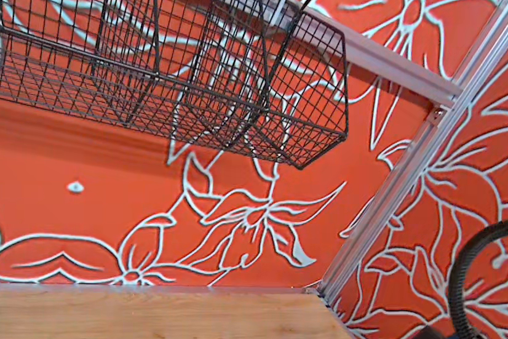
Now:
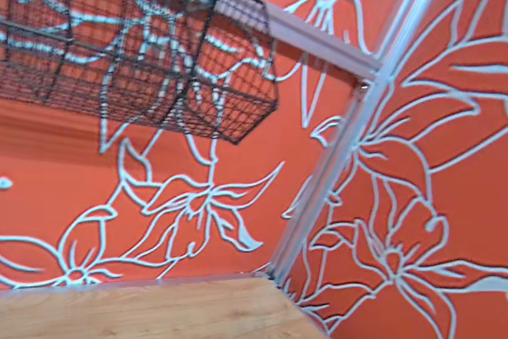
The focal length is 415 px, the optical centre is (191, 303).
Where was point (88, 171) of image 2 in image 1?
[153, 180]
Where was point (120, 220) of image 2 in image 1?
[179, 228]
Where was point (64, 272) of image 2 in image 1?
[122, 272]
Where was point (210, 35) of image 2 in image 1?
[285, 59]
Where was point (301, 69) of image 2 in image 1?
[373, 92]
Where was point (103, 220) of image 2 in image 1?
[163, 227]
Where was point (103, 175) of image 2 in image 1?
[167, 185]
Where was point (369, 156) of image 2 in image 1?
[438, 183]
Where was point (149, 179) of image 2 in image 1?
[210, 192]
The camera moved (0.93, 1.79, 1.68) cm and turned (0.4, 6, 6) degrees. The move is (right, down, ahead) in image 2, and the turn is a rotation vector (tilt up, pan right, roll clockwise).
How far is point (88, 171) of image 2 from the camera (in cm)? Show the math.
Match in image 1: (153, 180)
Lens distortion: small, but non-square pixels can throw off triangulation
Depth by eye ≈ 55.3 cm
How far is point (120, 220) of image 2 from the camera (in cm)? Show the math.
Match in image 1: (179, 228)
Lens distortion: small, but non-square pixels can throw off triangulation
Depth by eye ≈ 62.7 cm
